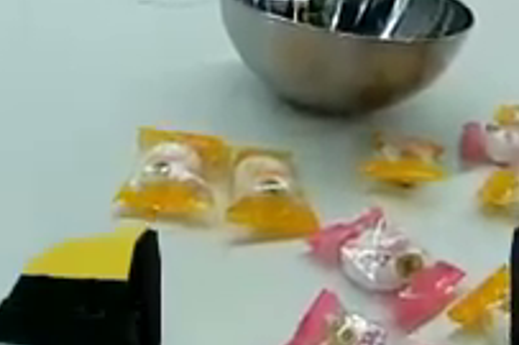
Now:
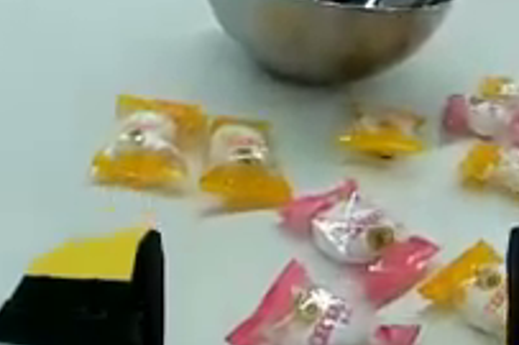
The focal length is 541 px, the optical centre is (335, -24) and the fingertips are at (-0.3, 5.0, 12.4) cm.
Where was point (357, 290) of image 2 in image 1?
[388, 316]
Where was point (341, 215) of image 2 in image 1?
[369, 243]
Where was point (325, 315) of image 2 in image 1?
[361, 341]
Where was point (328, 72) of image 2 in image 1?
[347, 102]
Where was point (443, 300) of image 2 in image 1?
[471, 323]
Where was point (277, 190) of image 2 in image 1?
[304, 220]
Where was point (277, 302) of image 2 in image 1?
[312, 330]
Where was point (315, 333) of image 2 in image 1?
out of view
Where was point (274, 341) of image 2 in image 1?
out of view
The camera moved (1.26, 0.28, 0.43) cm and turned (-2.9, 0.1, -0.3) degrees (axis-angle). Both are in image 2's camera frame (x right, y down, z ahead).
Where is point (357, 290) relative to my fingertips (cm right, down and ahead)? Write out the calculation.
Match in image 1: (388, 316)
Lens distortion: too large to triangulate
Depth ≈ 21.5 cm
Right of the camera ≈ 1.0 cm
Down from the camera ≈ 14.3 cm
Offset = (right, down, depth) − fingertips = (1.0, 14.3, 21.5) − (-0.3, 5.0, 12.4) = (1.3, 9.3, 9.1) cm
Between the fingers? no
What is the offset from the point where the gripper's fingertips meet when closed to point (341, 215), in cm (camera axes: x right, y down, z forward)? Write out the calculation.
Match in image 1: (369, 243)
Lens distortion: too large to triangulate
Depth ≈ 24.3 cm
Right of the camera ≈ 0.3 cm
Down from the camera ≈ 11.6 cm
Offset = (right, down, depth) − fingertips = (0.3, 11.6, 24.3) − (-0.3, 5.0, 12.4) = (0.6, 6.6, 11.9) cm
Between the fingers? no
